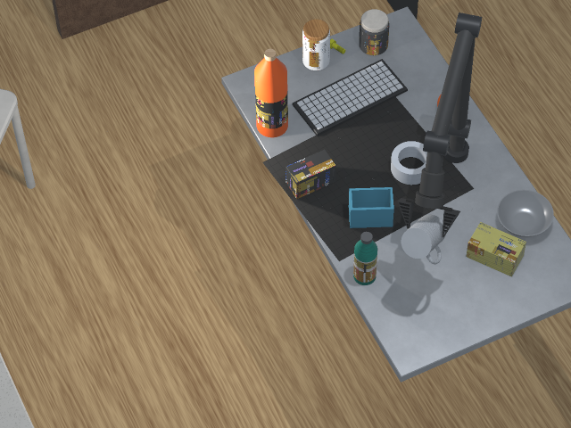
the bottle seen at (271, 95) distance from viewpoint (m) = 4.61
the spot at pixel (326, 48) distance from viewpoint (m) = 4.82
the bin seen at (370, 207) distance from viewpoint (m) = 4.62
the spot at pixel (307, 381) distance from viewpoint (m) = 5.21
